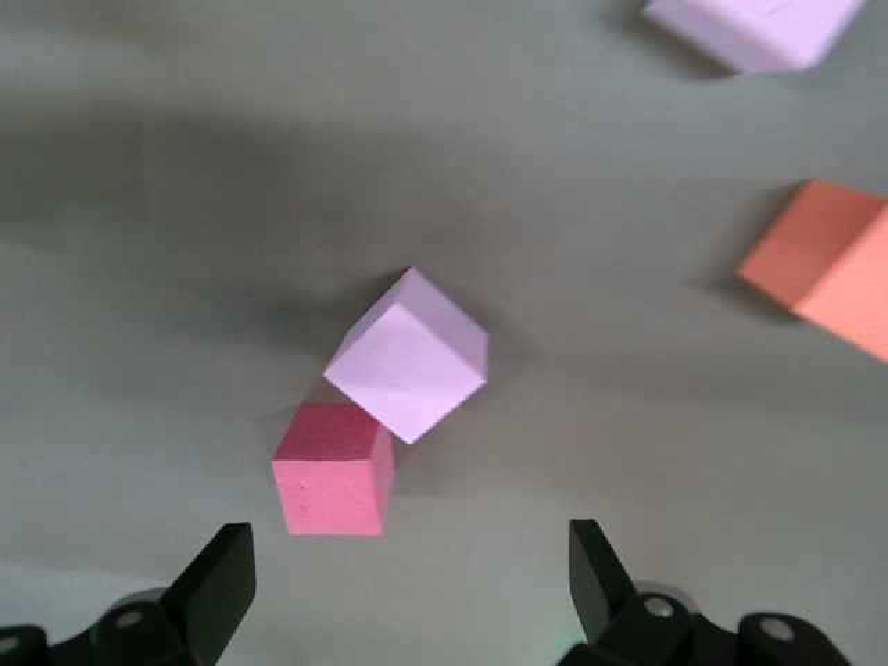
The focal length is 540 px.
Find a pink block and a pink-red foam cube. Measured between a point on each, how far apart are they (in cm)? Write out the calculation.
Pink block: at (411, 360), depth ≈ 27.7 cm
Pink-red foam cube: at (819, 262), depth ≈ 24.6 cm
Difference across the image ≈ 19.6 cm
Depth difference = 27.7 - 24.6 = 3.1 cm
Distance = sqrt(difference across the image^2 + depth difference^2) = sqrt(19.6^2 + 3.1^2) = 19.8 cm
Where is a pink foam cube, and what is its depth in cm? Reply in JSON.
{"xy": [756, 35], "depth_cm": 21.0}
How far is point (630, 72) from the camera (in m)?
0.266
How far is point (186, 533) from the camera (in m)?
0.423
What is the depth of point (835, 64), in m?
0.259
